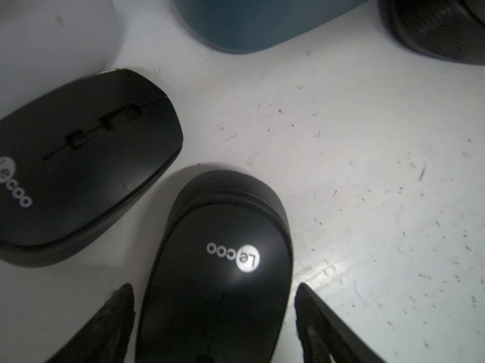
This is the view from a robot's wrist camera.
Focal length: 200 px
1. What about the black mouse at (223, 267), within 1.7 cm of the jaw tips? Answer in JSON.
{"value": false}
